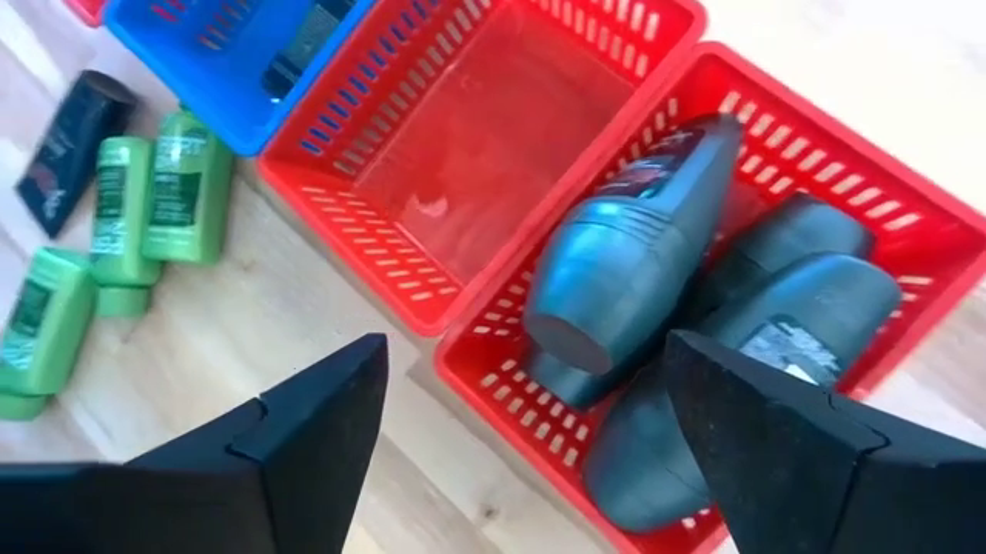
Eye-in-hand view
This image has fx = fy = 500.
**Tell me the distance from the viewpoint to the dark navy tube.
[A] 11.1 in
[B] 47.7 in
[C] 23.0 in**
A

**how much to move the arm left or right and up or down so it lines up with the dark navy tube
[A] 9.8 in to the right, then 1.4 in up
[B] 9.8 in to the left, then 1.4 in down
[C] 9.8 in to the left, then 1.4 in up
[D] 9.8 in to the right, then 1.4 in down**
C

